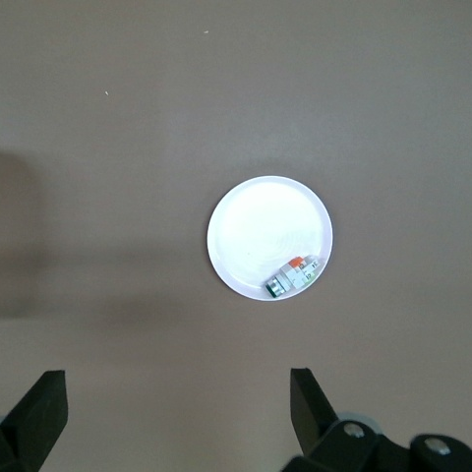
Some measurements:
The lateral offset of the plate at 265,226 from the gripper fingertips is 0.11 m right.
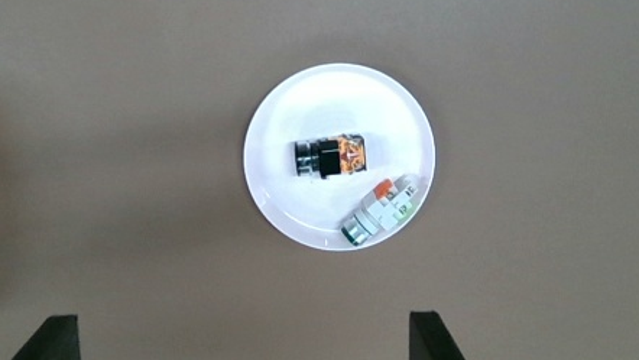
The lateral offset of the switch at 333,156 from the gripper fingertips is 0.06 m right.
